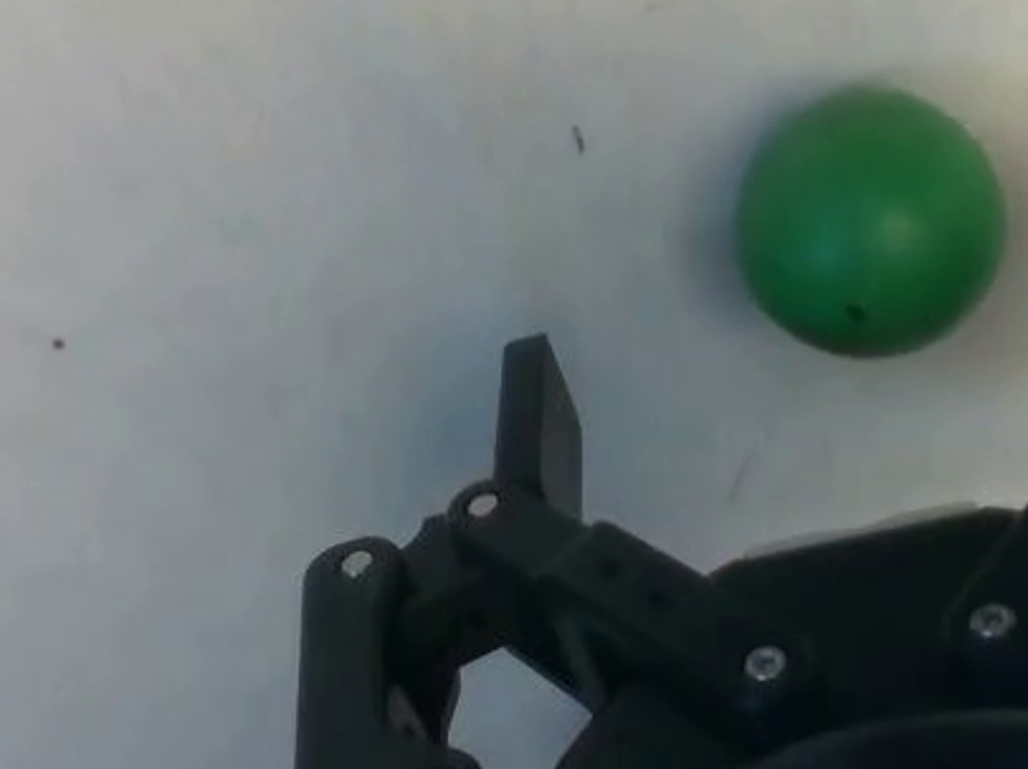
Q1. Ignore everything else; how wide is the green ball at column 872, row 208?
(1) 1.0 cm (2) 4.2 cm (3) 0.5 cm (4) 2.1 cm
A1. (2) 4.2 cm

